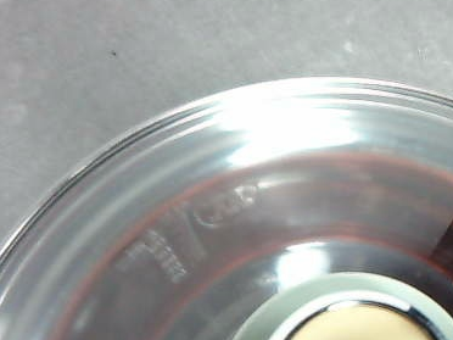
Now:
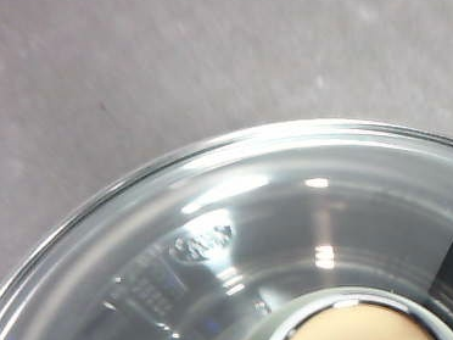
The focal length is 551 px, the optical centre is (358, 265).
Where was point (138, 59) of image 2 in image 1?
[155, 5]
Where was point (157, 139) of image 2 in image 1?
[172, 93]
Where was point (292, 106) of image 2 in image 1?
[318, 70]
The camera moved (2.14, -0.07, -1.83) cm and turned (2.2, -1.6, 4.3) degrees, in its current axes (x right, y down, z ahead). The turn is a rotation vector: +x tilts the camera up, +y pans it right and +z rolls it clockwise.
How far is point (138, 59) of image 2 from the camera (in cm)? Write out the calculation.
Match in image 1: (155, 5)
Lens distortion: small
With the camera's turn undone = (155, 5) rotated by (-2.2, 1.6, -4.3) degrees = (158, 48)
Parallax in x = 158 - 138 = 20 px
Pixels from centre = 158 - 358 = -200 px
Depth = (focal length * move right - pixels from centre * move ahead) / parallax = (551 * 2.14 - (-200) * (-1.83)) / 20 = (1179.14 - 366) / 20 = 813.14 / 20 = 40.7 cm
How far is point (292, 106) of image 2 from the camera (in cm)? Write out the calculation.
Match in image 1: (318, 70)
Lens distortion: small
With the camera's turn undone = (318, 70) rotated by (-2.2, 1.6, -4.3) degrees = (320, 97)
Parallax in x = 320 - 292 = 28 px
Pixels from centre = 320 - 358 = -38 px
Depth = (focal length * move right - pixels from centre * move ahead) / parallax = (551 * 2.14 - (-38) * (-1.83)) / 28 = (1179.14 - 69.54) / 28 = 1109.6 / 28 = 39.6 cm
